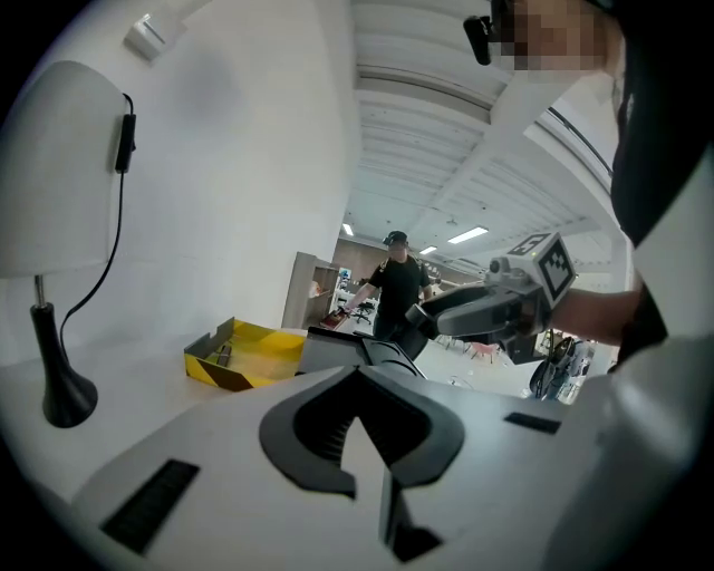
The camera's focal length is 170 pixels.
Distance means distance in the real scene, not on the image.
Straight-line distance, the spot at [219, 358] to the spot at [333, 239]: 170.0 cm.
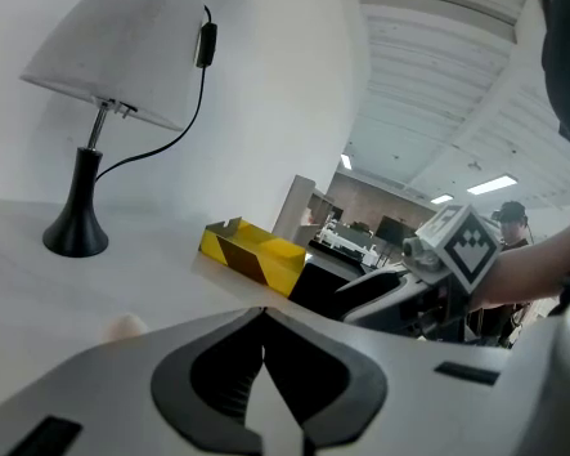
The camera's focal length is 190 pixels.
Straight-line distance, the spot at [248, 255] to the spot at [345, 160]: 459.8 cm.
